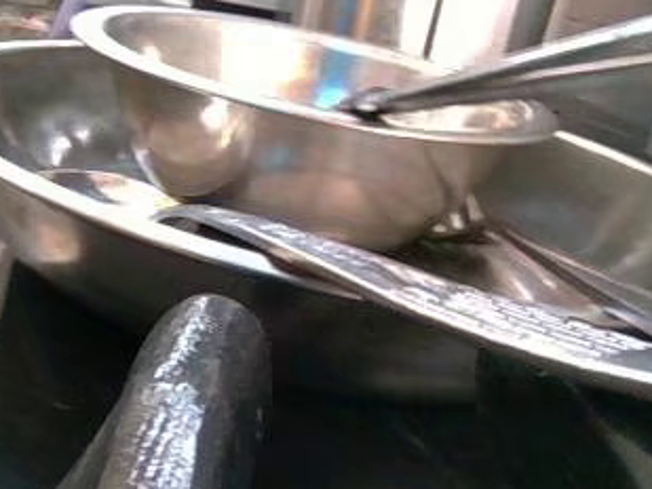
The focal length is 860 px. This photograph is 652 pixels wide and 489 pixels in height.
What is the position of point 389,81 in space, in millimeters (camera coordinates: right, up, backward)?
(18, 48, -255)

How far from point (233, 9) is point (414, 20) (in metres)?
0.143

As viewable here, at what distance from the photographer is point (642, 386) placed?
0.070m

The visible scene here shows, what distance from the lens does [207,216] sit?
145mm

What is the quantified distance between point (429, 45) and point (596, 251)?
0.478ft

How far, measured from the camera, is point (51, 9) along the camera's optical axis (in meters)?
0.497

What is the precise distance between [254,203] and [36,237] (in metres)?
0.057

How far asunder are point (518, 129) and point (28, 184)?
118 millimetres

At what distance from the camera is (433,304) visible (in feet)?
0.293

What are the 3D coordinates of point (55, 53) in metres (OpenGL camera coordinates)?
(-0.070, 0.049, -0.219)

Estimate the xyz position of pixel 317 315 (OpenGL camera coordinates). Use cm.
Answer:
(-0.1, -1.0, -12.4)

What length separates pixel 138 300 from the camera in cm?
14.2

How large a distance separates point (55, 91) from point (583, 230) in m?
0.143

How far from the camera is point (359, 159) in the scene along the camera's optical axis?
18.6 centimetres

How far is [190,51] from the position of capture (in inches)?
9.43

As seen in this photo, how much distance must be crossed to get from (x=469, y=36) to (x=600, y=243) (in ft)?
0.474

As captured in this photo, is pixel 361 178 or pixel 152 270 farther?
pixel 361 178

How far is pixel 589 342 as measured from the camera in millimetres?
77

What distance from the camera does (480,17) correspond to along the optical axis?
34.4 cm
